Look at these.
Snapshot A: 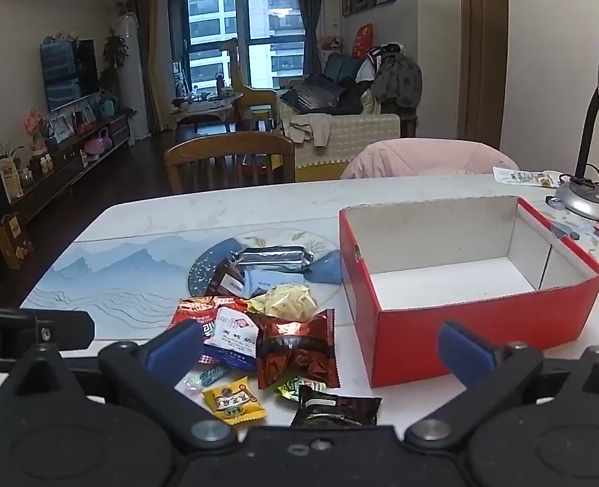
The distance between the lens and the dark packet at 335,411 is twelve inches.
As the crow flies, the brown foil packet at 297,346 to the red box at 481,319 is seven inches.
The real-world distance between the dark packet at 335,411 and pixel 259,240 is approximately fifteen inches.
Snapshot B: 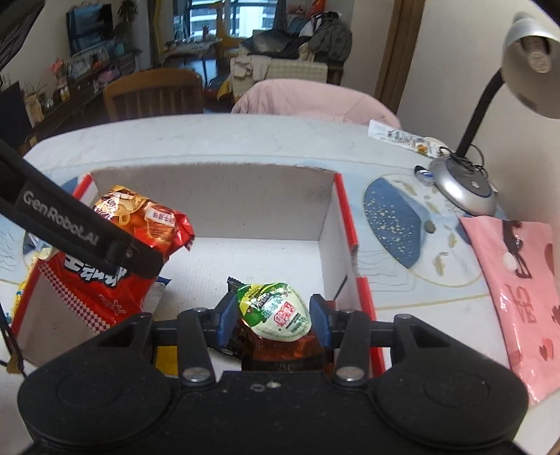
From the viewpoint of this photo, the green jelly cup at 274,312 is five inches away.
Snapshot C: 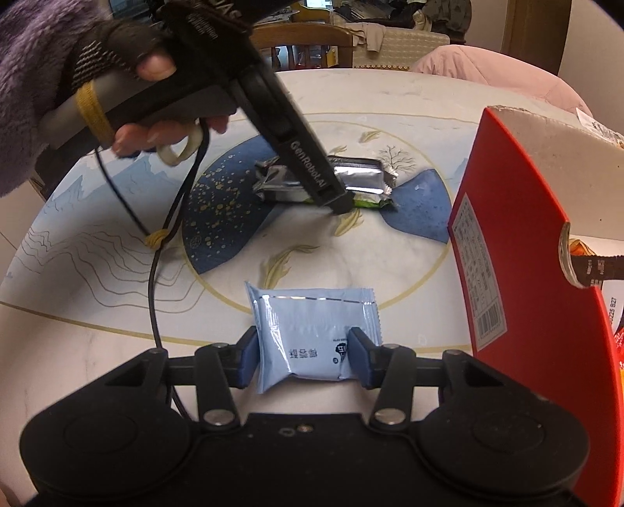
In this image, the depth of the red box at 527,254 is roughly four inches.
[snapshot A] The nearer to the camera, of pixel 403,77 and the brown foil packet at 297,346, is the brown foil packet at 297,346.
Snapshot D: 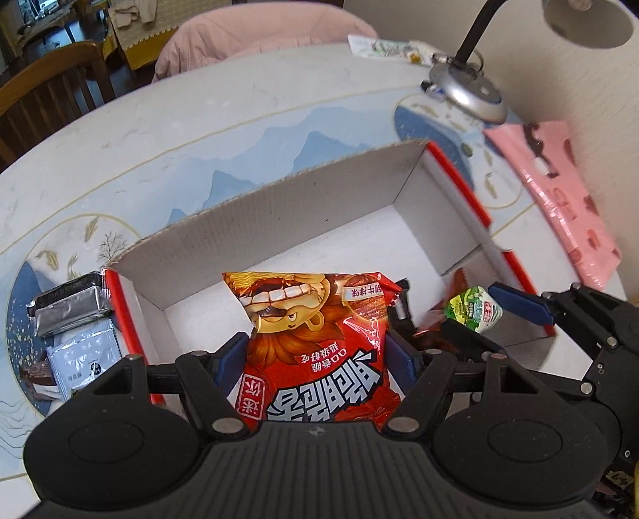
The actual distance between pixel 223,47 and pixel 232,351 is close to twenty-six inches.
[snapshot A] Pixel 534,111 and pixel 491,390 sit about fifty-two inches from each other.
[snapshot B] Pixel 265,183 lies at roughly ten inches from the camera.
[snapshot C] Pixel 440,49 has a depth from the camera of twenty inches.
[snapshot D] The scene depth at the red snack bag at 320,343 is five inches.
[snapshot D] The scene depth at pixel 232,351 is five inches.
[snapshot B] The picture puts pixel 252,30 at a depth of one hundred thirty-seven inches.
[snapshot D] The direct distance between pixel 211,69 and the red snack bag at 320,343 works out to nineteen inches.
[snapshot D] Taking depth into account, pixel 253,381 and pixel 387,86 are nineteen inches apart.
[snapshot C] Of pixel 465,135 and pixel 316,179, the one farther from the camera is pixel 465,135.
